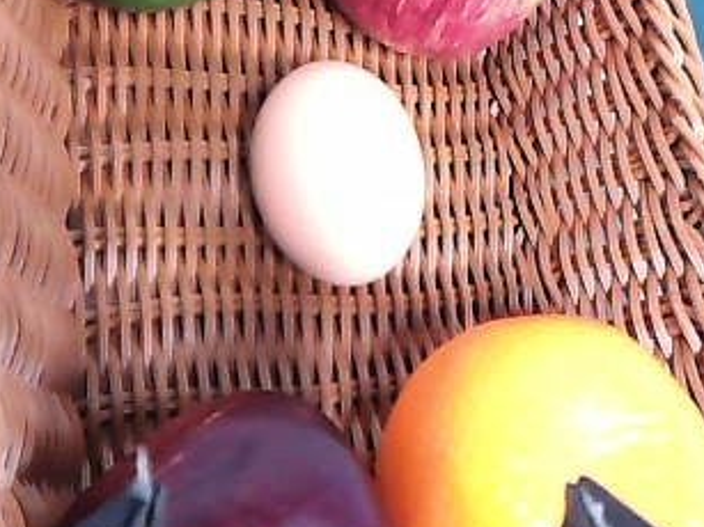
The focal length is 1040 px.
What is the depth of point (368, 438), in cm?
27.1
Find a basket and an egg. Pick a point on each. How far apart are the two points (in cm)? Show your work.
Basket: at (106, 287), depth ≈ 25.7 cm
Egg: at (335, 161), depth ≈ 25.5 cm
Offset across the image ≈ 6.5 cm
Depth offset = 25.7 - 25.5 = 0.2 cm
Distance = sqrt(offset across the image^2 + depth offset^2) = sqrt(6.5^2 + 0.2^2) = 6.5 cm
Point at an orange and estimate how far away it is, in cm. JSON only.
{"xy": [523, 406], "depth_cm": 22.3}
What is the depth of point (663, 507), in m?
0.223
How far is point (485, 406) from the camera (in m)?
0.224
